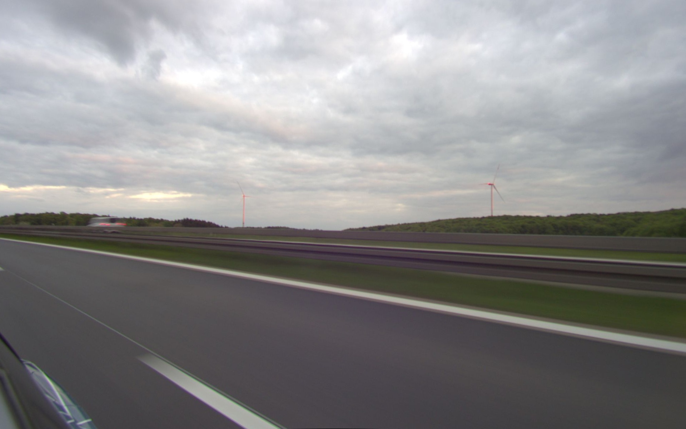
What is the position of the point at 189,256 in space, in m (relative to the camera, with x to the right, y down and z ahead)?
(-5.60, 1.59, 13.51)

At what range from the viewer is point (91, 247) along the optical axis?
1906 centimetres

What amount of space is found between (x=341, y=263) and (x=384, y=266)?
1.25 m

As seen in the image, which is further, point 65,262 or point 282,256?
point 65,262

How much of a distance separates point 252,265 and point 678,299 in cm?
958

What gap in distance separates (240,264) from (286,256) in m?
2.29

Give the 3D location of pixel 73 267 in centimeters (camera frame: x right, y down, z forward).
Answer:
(-856, 171, 1154)

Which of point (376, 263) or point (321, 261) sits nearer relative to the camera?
point (376, 263)

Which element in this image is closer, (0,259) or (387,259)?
(387,259)

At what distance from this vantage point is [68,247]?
2109 centimetres

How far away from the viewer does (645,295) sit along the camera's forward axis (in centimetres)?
623

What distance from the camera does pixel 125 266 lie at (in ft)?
38.5

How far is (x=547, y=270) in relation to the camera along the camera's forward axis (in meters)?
5.63

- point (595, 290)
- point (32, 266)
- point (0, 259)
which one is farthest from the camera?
point (0, 259)

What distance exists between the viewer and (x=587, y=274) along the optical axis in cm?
530

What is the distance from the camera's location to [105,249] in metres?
17.7

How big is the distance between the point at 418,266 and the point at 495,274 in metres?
1.46

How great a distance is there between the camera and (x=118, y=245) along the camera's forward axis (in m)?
18.6

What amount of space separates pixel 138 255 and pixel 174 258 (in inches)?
106

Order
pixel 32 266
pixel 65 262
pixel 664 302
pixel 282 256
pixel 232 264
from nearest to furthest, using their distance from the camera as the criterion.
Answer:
pixel 664 302 → pixel 282 256 → pixel 232 264 → pixel 32 266 → pixel 65 262

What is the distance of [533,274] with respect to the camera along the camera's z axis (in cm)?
571

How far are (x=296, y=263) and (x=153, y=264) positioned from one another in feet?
17.4

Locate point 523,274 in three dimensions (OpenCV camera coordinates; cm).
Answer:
(301, 97, 577)
